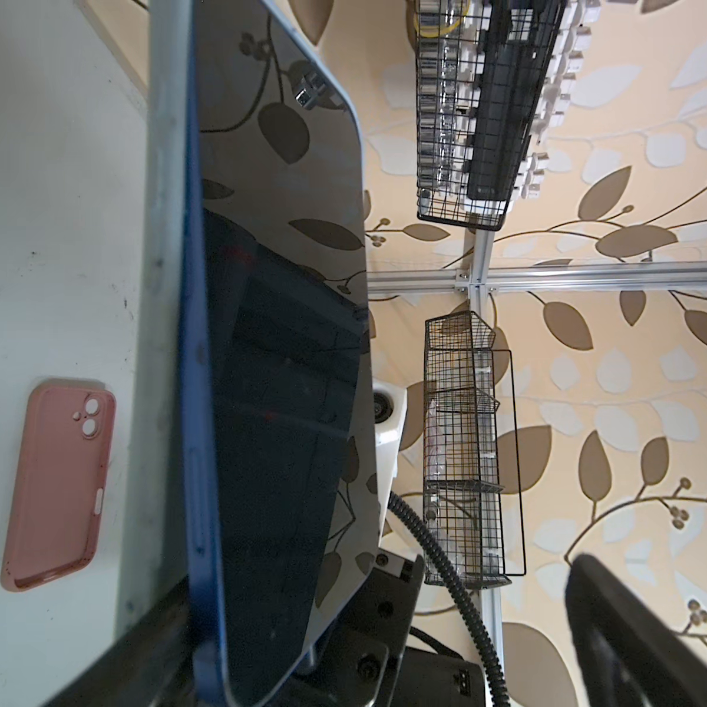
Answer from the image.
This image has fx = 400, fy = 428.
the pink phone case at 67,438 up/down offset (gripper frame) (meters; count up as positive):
-0.13
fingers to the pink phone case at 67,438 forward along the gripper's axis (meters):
0.22
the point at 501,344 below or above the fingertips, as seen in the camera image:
above
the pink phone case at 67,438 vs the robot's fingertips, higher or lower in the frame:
higher
